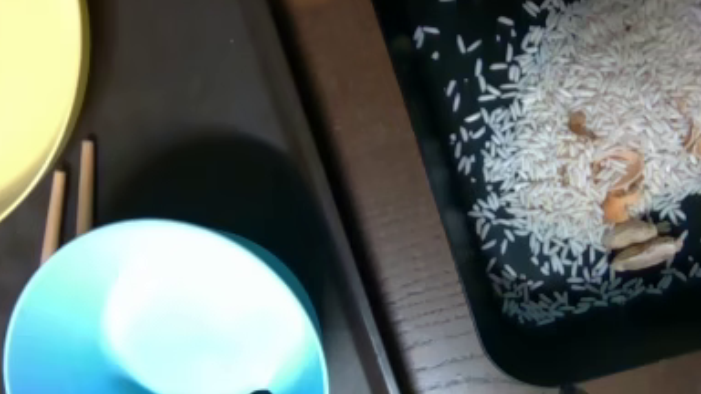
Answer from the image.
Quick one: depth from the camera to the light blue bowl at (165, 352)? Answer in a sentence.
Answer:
The distance from the camera to the light blue bowl at (165, 352) is 0.265 meters.
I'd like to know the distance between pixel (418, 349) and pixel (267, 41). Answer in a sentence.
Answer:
The Euclidean distance from pixel (418, 349) to pixel (267, 41) measures 0.143 meters.
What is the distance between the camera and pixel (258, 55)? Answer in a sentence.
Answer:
The image puts pixel (258, 55) at a depth of 0.245 meters.
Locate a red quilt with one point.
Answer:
I'd need a view that shows the red quilt, and this one doesn't.
